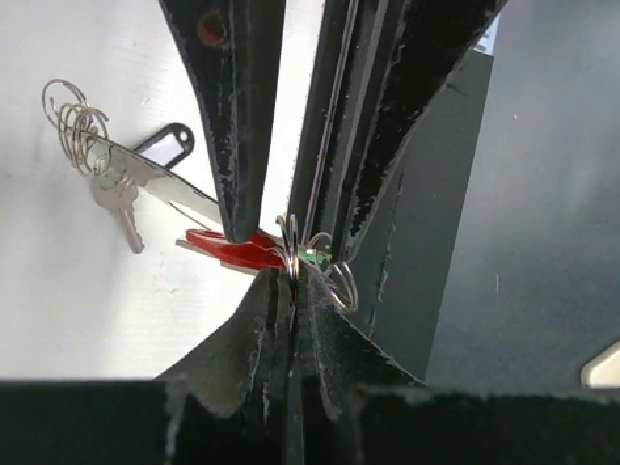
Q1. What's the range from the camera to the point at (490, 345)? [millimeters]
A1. 515

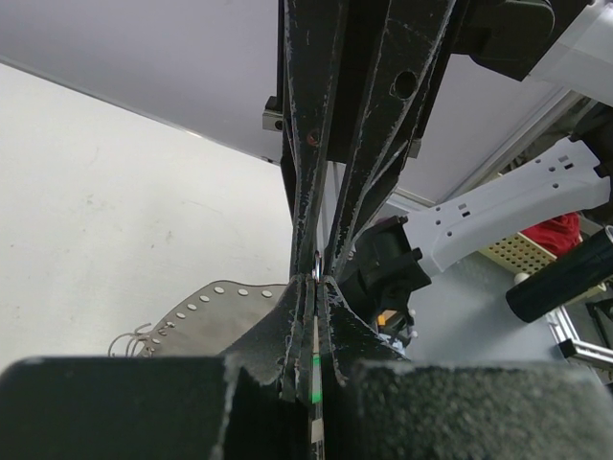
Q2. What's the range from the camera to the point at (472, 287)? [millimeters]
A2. 729

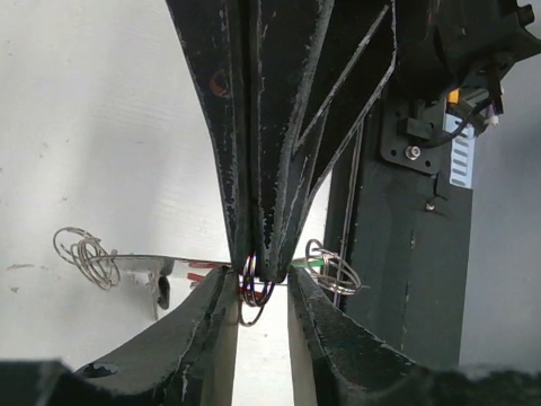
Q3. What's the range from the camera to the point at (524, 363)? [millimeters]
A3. 495

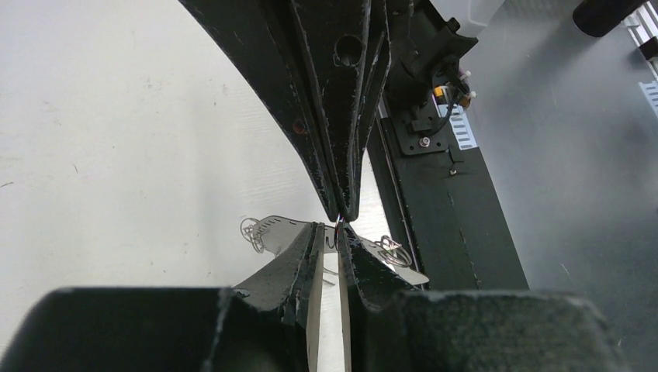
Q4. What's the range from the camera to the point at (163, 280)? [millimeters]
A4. 358

